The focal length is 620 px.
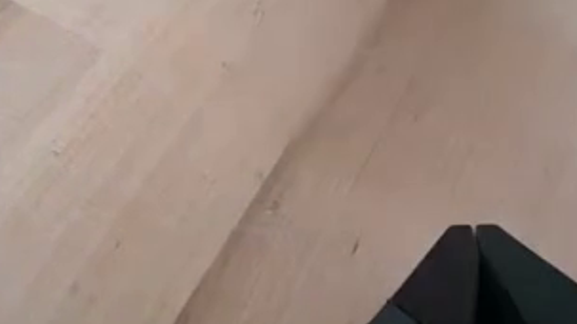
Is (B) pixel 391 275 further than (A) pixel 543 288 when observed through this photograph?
Yes

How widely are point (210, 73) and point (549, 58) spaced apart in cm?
8.7

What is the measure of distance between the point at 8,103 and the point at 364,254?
0.273 feet

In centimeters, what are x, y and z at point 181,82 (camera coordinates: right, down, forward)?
(-2.3, -1.8, 15.0)

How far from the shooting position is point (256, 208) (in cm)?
13.8

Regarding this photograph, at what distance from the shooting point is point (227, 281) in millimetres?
132

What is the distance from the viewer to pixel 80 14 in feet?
0.515

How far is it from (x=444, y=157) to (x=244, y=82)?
0.165 feet

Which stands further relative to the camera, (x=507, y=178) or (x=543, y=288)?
(x=507, y=178)

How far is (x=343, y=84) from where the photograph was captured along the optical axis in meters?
0.150

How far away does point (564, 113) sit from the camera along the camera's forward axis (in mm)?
148

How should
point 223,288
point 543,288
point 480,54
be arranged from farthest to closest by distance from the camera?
1. point 480,54
2. point 223,288
3. point 543,288

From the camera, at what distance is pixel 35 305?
131mm

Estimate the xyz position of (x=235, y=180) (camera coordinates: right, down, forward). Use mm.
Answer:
(-11, 4, 141)

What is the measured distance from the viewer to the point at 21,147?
0.144 metres

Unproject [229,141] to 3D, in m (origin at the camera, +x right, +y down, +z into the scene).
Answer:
(-0.012, -0.005, 0.144)

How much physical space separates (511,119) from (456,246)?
2.64 inches

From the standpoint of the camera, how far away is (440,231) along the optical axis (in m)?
0.136

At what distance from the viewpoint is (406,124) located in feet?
0.480

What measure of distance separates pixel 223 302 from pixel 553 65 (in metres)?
0.101

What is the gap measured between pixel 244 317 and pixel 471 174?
0.060 meters

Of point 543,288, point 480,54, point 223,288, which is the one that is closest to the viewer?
point 543,288
